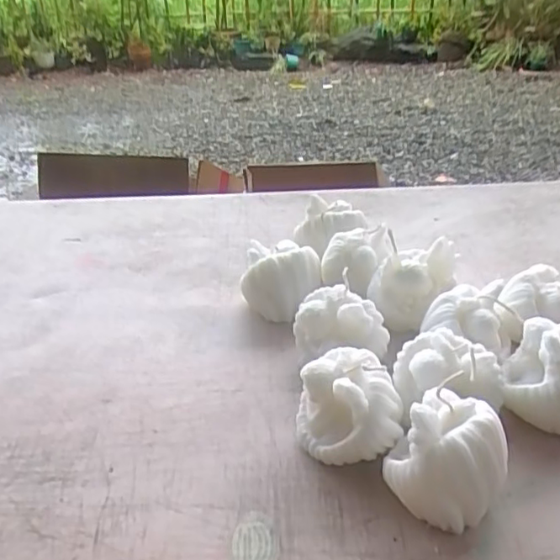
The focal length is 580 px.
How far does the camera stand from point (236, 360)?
454mm

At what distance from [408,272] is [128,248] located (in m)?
0.310

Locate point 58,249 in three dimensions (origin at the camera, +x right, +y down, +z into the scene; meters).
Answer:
(-0.239, -0.033, 0.629)

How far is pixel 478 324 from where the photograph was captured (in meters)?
0.406

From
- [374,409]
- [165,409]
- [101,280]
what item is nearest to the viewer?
[374,409]

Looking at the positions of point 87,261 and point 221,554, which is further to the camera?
point 87,261

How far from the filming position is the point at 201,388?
1.394 ft

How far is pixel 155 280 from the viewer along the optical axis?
22.23 inches

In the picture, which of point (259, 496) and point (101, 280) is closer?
point (259, 496)

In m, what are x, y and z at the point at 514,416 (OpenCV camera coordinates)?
(0.154, 0.090, 0.385)

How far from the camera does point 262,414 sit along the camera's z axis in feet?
1.315

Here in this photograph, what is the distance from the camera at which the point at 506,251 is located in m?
0.608

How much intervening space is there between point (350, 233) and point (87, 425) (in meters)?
0.263

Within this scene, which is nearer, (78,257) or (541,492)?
(541,492)

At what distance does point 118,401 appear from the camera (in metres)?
0.417

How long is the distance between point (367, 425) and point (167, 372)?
169 millimetres

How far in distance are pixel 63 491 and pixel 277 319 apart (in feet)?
0.697

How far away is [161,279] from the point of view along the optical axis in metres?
0.565

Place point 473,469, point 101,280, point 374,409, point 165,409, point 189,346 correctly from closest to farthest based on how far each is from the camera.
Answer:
point 473,469 → point 374,409 → point 165,409 → point 189,346 → point 101,280

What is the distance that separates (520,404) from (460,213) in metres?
0.360

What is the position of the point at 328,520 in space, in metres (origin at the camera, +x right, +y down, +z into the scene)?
(0.027, 0.136, 0.331)

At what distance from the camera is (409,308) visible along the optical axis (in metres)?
0.472

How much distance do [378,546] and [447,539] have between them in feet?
0.125
